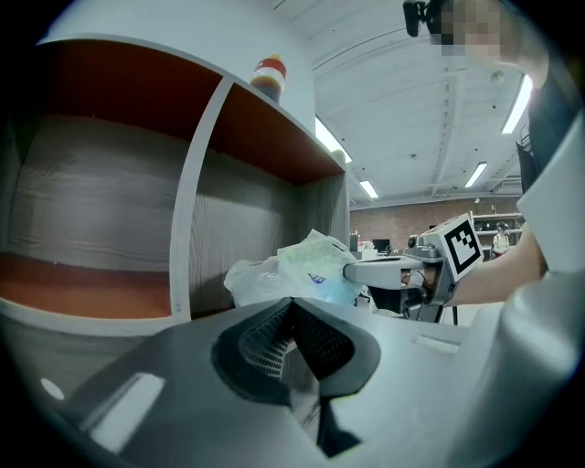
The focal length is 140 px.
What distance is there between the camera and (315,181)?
308mm

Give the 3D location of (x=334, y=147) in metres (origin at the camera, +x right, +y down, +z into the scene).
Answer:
(0.584, -1.182, 1.712)

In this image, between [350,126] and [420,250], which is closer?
[420,250]

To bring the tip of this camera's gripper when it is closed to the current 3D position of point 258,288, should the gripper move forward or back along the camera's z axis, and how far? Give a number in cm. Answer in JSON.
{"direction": "forward", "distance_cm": 3.0}

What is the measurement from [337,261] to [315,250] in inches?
1.57

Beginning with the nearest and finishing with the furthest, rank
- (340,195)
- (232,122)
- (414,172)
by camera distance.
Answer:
(232,122)
(340,195)
(414,172)

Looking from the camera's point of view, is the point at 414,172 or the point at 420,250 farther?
the point at 414,172

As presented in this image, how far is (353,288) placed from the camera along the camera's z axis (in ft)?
0.618

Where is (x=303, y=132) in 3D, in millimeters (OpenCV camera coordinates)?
(16, -137, 164)

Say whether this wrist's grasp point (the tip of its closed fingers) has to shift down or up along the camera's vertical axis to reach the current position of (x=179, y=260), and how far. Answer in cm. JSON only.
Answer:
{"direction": "up", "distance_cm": 3.7}

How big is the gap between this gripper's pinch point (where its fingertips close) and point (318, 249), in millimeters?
81

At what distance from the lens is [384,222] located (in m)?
4.349

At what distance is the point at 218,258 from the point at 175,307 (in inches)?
5.67

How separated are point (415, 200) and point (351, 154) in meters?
3.168

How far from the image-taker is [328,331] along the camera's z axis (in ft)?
0.214

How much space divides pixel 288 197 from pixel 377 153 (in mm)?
2947

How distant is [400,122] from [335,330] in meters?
2.692

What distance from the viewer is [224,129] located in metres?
0.152

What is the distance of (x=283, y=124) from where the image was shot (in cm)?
15.2

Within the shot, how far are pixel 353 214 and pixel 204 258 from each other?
5.636 metres

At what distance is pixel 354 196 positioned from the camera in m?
4.557

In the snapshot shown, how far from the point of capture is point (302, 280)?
0.501 ft

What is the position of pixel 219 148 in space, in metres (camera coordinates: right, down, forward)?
(-0.119, -0.138, 0.192)

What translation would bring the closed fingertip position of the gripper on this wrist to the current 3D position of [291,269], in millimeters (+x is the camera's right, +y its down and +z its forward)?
(-9, -10, 47)

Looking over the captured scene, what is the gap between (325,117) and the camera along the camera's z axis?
5.412 ft

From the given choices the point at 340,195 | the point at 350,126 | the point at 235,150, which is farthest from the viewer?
the point at 350,126
